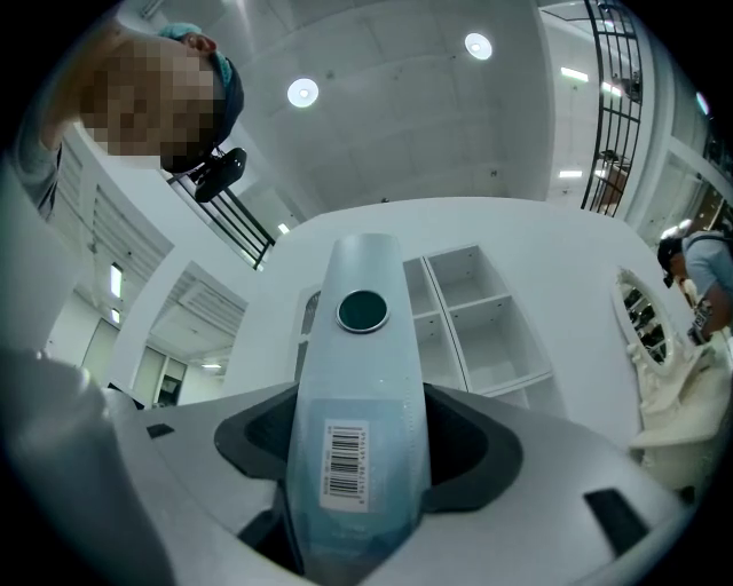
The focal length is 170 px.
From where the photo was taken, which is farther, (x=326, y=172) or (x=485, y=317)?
(x=326, y=172)

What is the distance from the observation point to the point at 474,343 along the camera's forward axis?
71.2cm

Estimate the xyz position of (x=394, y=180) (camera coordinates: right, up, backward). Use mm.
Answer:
(664, 2880, -3747)

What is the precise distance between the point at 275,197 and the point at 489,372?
4.093 m

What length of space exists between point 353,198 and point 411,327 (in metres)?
4.689

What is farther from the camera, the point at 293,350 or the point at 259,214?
the point at 259,214

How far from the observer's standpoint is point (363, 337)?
0.106 metres

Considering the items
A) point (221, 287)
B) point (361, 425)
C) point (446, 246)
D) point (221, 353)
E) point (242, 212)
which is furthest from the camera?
point (221, 353)

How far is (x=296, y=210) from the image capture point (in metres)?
3.208

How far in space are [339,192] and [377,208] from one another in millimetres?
2745

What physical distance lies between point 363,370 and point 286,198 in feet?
12.791

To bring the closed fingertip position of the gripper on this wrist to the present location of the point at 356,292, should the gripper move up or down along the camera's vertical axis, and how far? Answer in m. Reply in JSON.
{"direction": "up", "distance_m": 0.056}

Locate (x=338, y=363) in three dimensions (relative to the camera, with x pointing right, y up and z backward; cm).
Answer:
(-1.7, -3.9, -9.8)

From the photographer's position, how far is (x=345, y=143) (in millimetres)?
3007

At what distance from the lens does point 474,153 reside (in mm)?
3144

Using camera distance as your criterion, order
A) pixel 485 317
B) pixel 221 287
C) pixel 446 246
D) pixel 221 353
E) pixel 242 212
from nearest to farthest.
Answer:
1. pixel 485 317
2. pixel 446 246
3. pixel 221 287
4. pixel 242 212
5. pixel 221 353

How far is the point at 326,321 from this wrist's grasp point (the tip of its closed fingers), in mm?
43

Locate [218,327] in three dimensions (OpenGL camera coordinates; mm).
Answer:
(-2337, -483, -2186)

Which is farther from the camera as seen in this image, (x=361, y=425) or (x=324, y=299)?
(x=324, y=299)

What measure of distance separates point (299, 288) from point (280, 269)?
583 mm

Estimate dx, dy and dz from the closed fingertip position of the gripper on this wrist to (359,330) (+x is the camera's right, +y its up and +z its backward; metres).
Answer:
(0.002, 0.032, -0.001)

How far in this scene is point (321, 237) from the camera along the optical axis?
6.125ft

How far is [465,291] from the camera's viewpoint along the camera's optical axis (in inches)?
34.55

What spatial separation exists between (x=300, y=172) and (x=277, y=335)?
391.9cm

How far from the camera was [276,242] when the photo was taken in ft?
7.855

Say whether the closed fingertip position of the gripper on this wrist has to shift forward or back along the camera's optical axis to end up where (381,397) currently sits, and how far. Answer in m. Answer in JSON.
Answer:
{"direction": "back", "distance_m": 0.023}

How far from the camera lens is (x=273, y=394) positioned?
79 mm
